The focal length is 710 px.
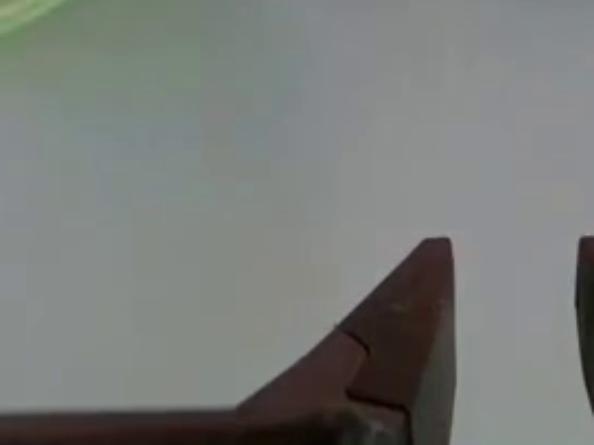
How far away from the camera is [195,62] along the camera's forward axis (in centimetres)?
27.8

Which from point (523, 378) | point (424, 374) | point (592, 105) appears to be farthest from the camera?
point (592, 105)

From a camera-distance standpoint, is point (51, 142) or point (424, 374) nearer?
point (424, 374)

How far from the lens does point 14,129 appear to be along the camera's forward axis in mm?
274

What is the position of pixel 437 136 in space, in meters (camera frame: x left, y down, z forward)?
(-0.053, -0.032, 0.262)

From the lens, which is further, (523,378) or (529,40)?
(529,40)

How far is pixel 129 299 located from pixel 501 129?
0.144 m

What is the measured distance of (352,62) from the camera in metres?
0.274

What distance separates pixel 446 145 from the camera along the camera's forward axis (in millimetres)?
261

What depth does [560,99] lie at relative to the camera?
0.264 meters

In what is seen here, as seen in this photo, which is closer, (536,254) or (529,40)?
(536,254)

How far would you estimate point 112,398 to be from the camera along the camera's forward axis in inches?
9.58

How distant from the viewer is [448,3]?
0.280m

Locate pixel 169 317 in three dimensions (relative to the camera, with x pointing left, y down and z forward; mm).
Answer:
(40, 31, 250)

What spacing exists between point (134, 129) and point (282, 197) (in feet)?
0.195

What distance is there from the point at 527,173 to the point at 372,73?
0.071 meters

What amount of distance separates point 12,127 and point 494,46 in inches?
7.11

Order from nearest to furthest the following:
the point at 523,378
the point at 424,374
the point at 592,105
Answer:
1. the point at 424,374
2. the point at 523,378
3. the point at 592,105

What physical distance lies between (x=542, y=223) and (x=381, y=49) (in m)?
0.093

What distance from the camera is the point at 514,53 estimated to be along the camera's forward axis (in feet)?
0.890

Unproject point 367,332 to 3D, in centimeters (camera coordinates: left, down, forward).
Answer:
(-0.8, 1.2, 7.6)

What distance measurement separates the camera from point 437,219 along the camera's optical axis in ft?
0.830

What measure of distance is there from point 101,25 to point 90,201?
2.80 inches
